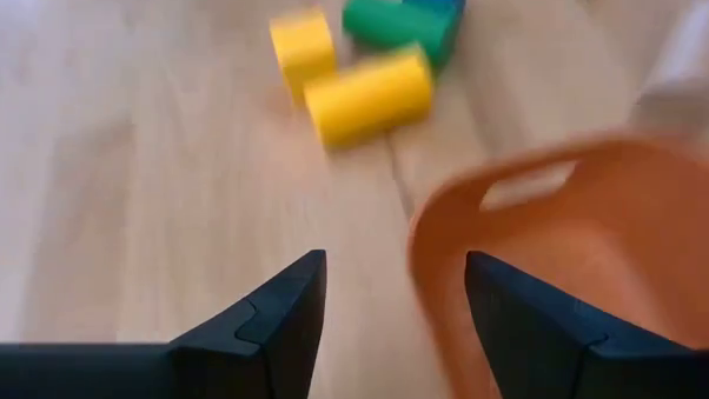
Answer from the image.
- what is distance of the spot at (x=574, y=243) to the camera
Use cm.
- 16 cm
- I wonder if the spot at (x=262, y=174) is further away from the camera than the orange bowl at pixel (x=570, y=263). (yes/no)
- yes
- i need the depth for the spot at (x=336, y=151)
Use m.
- 0.20 m
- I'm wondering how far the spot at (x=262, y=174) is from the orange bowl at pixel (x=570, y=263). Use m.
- 0.15 m
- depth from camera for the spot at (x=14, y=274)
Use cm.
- 19 cm
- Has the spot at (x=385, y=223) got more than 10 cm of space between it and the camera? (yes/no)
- yes
